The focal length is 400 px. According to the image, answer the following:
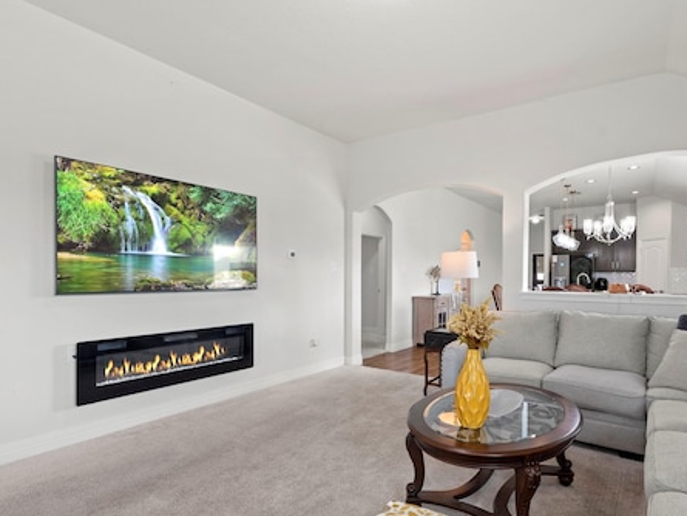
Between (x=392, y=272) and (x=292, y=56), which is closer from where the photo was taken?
(x=292, y=56)

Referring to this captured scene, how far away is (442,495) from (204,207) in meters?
3.11

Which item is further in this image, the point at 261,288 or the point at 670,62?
the point at 261,288

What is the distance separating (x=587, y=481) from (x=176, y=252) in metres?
3.53

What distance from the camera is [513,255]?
408cm

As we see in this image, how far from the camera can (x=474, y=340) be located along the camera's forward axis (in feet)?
6.54

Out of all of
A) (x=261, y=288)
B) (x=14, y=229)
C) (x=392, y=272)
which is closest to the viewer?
(x=14, y=229)

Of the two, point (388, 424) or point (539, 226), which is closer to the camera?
point (388, 424)

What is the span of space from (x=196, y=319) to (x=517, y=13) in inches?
140

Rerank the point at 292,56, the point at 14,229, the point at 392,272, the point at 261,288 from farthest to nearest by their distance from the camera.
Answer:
the point at 392,272 > the point at 261,288 > the point at 292,56 > the point at 14,229

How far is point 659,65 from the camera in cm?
323

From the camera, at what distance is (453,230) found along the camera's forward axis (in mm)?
8504

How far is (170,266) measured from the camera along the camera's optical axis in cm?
365

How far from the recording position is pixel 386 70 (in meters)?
3.61

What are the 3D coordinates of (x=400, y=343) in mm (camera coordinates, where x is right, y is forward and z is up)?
(1014, 6851, -1496)

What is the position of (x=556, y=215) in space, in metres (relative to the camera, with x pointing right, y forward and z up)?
(5.35, 9.66, 1.05)

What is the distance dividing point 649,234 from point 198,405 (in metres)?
8.83

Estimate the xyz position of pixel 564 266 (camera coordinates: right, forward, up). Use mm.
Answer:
(5231, 9046, -211)

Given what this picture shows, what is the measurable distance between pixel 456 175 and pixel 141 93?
3.13 m

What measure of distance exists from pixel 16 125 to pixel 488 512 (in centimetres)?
375

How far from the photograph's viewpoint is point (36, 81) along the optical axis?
3074 millimetres

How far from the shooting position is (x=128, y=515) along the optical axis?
2131mm

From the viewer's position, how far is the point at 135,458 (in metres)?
2.80
